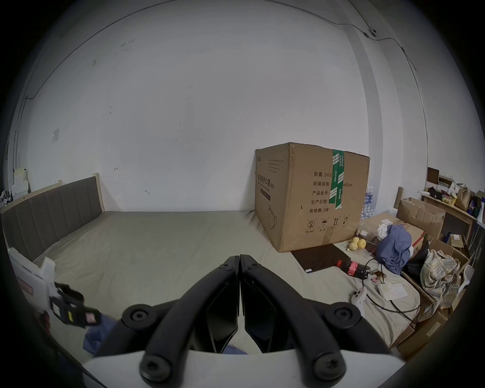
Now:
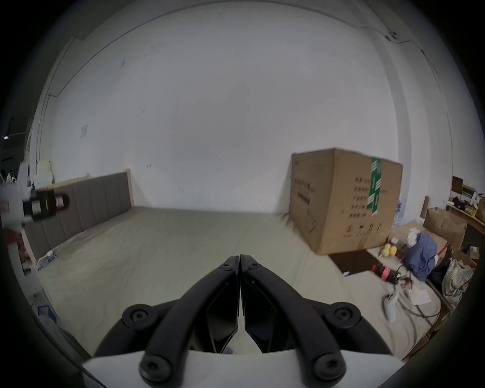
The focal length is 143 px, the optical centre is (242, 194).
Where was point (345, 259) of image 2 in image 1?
[311, 254]
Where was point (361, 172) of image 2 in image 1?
[321, 166]
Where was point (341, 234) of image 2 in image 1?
[303, 230]
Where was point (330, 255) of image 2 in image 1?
[292, 251]
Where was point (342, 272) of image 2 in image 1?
[304, 269]
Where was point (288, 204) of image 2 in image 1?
[253, 201]
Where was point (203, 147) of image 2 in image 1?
[167, 148]
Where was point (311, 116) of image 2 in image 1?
[275, 112]
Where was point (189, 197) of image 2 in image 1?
[156, 198]
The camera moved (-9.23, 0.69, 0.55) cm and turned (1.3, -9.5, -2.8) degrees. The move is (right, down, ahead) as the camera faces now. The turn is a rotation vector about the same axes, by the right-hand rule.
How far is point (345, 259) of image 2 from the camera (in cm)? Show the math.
Match in image 1: (311, 254)
Lens distortion: too large to triangulate
Depth ≈ 52.8 cm
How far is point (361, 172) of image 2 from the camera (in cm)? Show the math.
Match in image 1: (321, 166)
Lens distortion: too large to triangulate
Depth ≈ 48.6 cm
